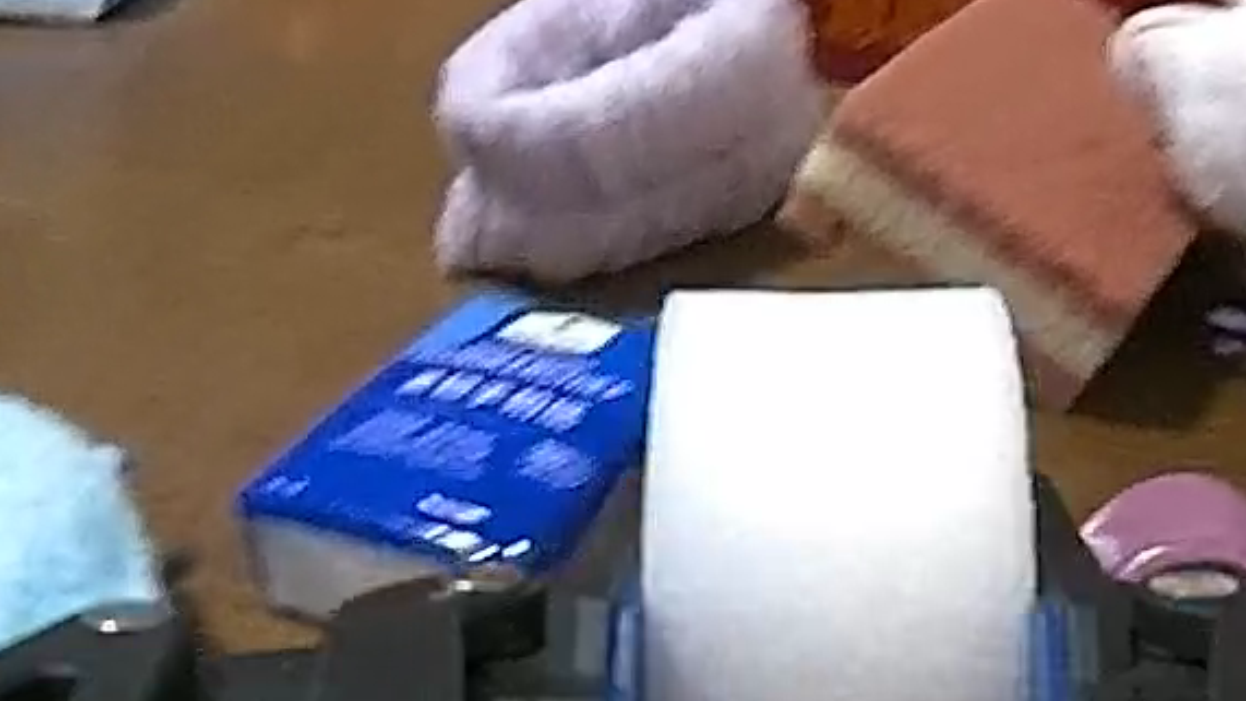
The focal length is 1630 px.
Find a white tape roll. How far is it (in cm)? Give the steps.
Location: (836, 529)
Opposite edges: (644, 601), (1031, 601)
Span in the image = 1031 − 644 = 387 px
True span ≈ 2.7 cm
Depth = focal length × true span ÷ span in the image = 1630 × 2.7 ÷ 387 = 11.4 cm
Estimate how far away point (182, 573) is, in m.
0.260
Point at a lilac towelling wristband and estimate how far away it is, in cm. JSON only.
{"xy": [631, 114], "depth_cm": 34.3}
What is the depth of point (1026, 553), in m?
0.112
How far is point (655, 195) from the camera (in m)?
0.353
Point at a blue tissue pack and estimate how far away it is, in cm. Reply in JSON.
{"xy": [485, 440], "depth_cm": 25.4}
